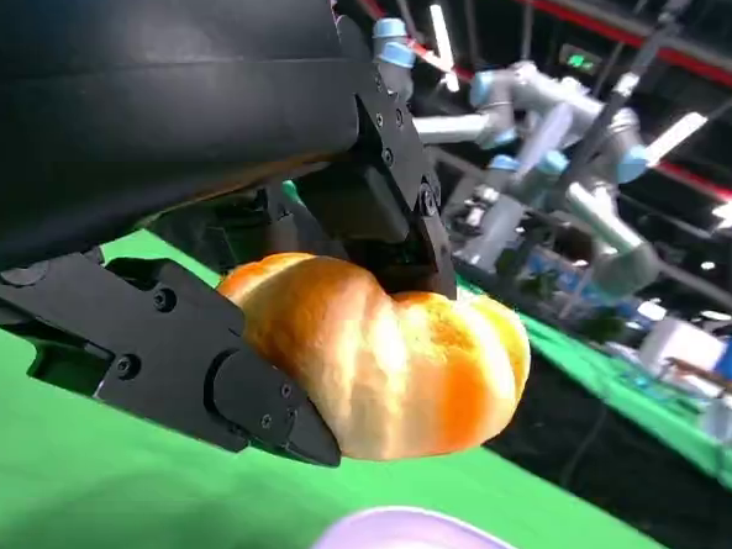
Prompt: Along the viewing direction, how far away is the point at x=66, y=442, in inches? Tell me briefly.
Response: Estimated at 7.9 in.

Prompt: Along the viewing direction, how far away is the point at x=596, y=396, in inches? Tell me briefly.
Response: Estimated at 29.3 in.

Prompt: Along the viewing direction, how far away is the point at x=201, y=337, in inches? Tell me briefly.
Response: Estimated at 3.7 in.

